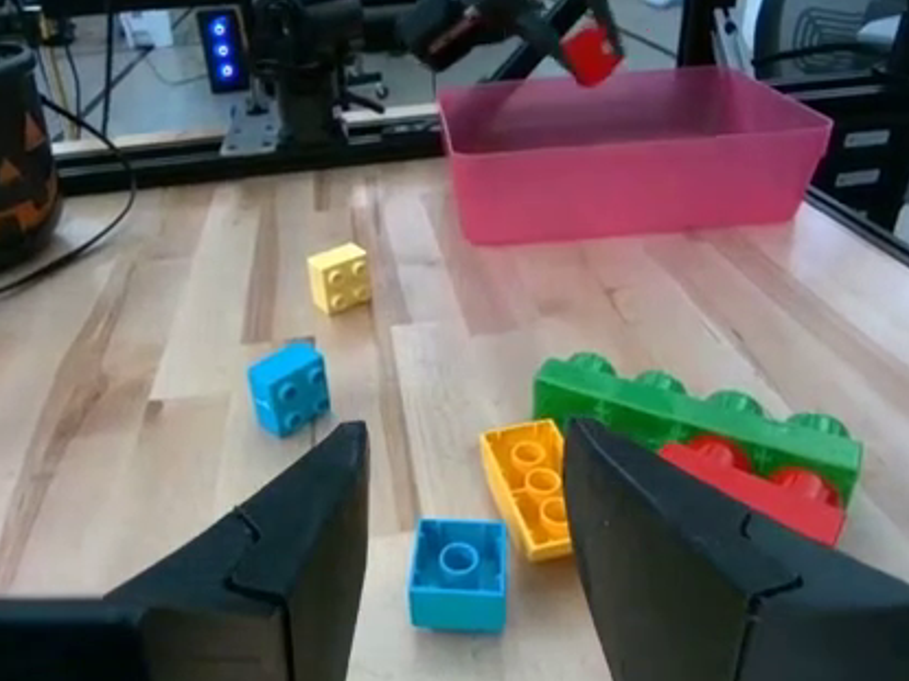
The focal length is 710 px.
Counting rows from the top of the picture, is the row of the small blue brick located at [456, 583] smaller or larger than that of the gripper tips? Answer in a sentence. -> The row number is larger for the small blue brick located at [456, 583].
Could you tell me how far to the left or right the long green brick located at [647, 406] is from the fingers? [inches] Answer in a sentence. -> The side-to-side move that centers the gripper on the long green brick located at [647, 406] is 3.4 inches right.
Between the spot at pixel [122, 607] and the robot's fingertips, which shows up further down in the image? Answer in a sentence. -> In the image, the spot at pixel [122, 607] appears further down.
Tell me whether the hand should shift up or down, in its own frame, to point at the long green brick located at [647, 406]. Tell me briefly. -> Go down.
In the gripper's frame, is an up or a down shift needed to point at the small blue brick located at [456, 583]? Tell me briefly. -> It's down.
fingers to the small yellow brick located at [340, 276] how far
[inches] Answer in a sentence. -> The small yellow brick located at [340, 276] lies roughly 12.6 inches from the fingertips.
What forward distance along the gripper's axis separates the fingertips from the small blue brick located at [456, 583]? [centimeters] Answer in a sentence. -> The forward distance from the fingertips along the approach axis to the small blue brick located at [456, 583] is 9.3 centimeters.
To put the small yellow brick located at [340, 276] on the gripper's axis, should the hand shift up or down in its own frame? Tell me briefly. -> It's down in the gripper's frame.
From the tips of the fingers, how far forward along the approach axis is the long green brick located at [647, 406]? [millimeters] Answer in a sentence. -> The axial distance from the jaws to the long green brick located at [647, 406] is 161 millimeters.
